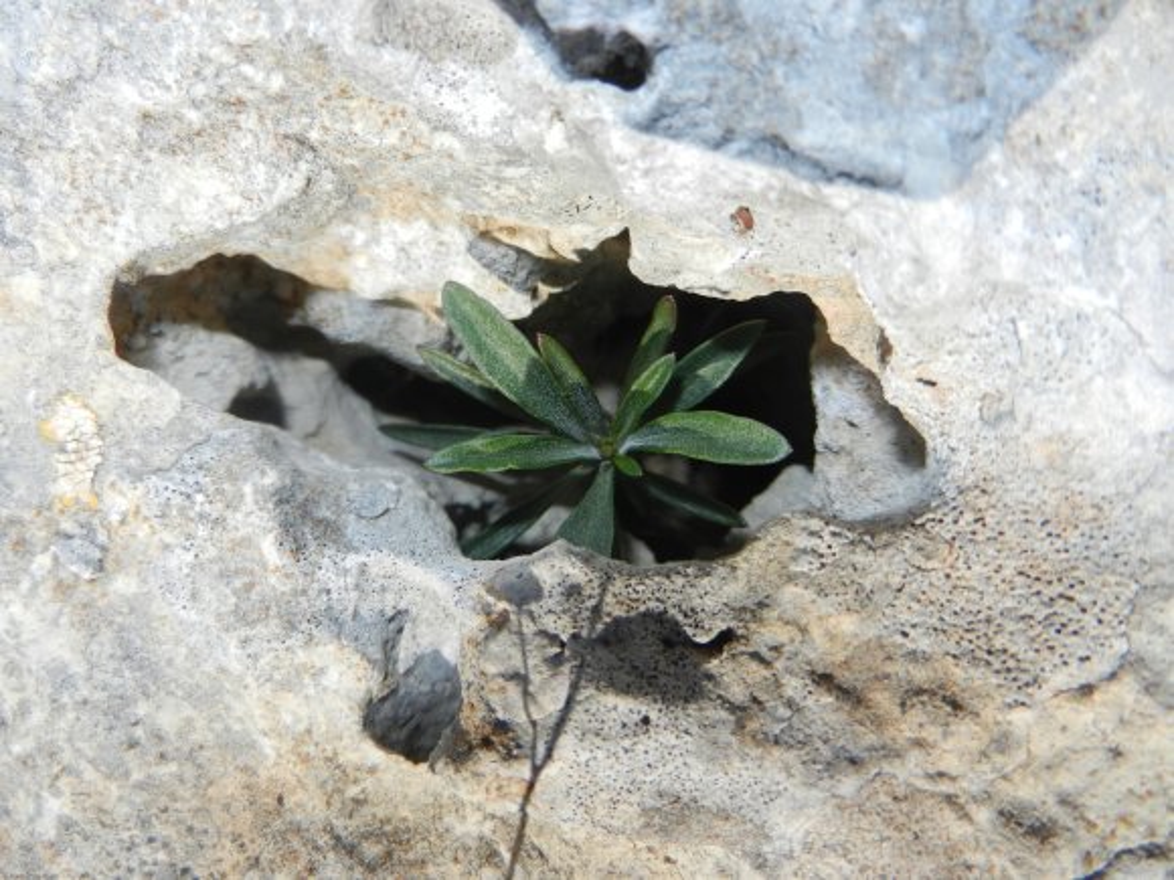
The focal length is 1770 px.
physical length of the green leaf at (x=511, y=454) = 0.03 m.
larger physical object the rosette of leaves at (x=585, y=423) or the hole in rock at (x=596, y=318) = The hole in rock.
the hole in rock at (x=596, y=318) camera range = 0.30 m.
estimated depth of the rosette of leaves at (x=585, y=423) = 0.28 m.
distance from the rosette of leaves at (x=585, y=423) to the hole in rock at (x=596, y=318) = 0.02 m.
